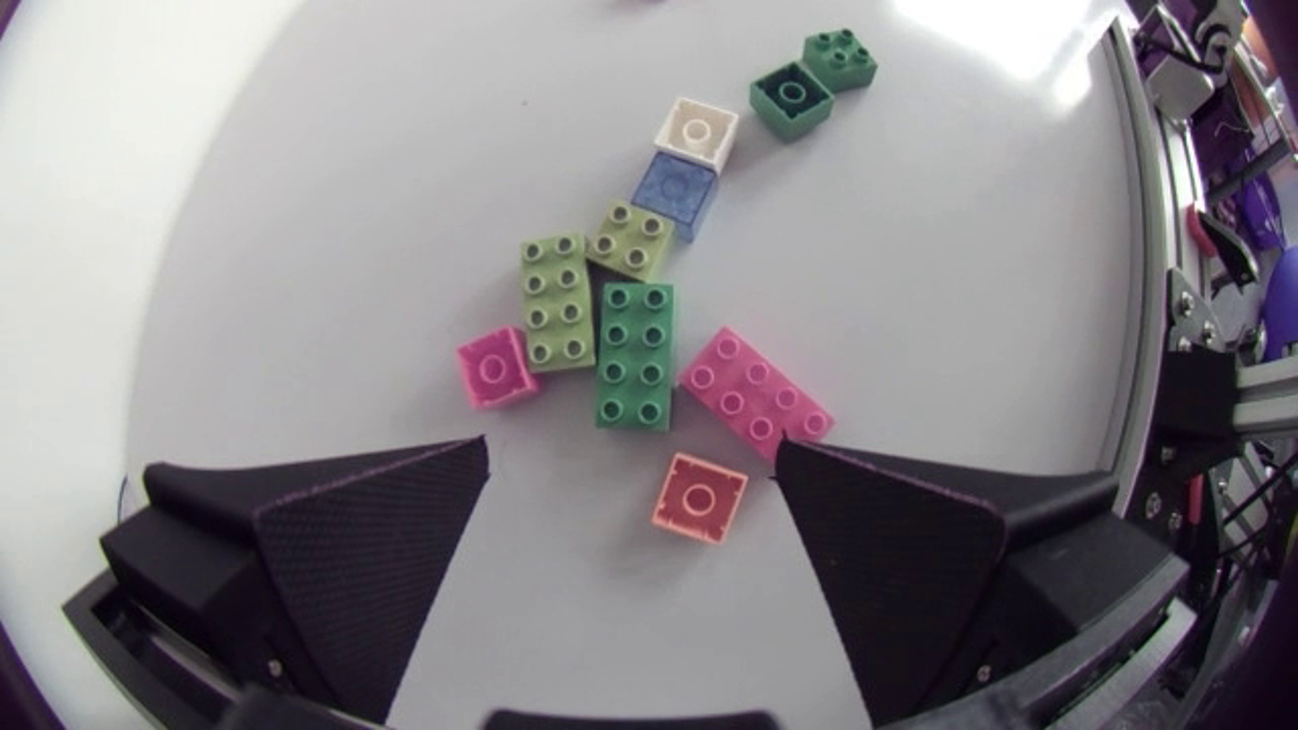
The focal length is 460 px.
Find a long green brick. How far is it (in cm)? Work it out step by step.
Position in the image: (633, 392)
Edge pixels: (634, 284), (634, 428)
Apparent size = 428 − 284 = 144 px
True size ≈ 6.1 cm
Depth = focal length × true size / apparent size = 460 × 6.1 / 144 = 19.5 cm
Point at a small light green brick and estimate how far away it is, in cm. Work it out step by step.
Position in the image: (556, 282)
Edge pixels: (551, 237), (562, 367)
Apparent size = √((562 − 551)² + (367 − 237)²) = 130 px
True size ≈ 6.0 cm
Depth = focal length × true size / apparent size = 460 × 6.0 / 130 = 21.2 cm
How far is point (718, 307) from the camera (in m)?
0.210
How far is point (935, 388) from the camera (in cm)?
18.2
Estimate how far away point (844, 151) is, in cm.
20.9
